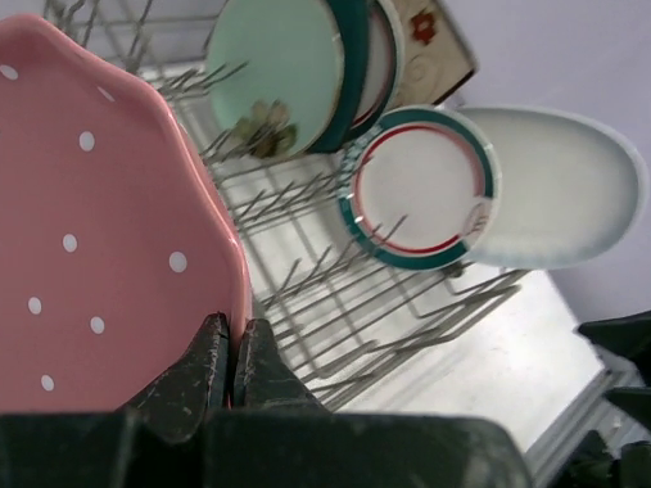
Prompt: To reach the pink plate at [52, 248], which way would the round plate at [419, 176] need to slide across the image, right or left?
[1] right [2] left
Response: [2] left

Prompt: Imagine the robot picked up the round plate at [419, 176] and placed it at the pink plate at [52, 248]. Would it have moved the object closer to the camera or farther from the camera?
[1] closer [2] farther
Response: [1] closer

Prompt: Is a finger opening of 30 cm wide enough for the round plate at [419, 176]?
[1] Yes [2] No
Response: [1] Yes

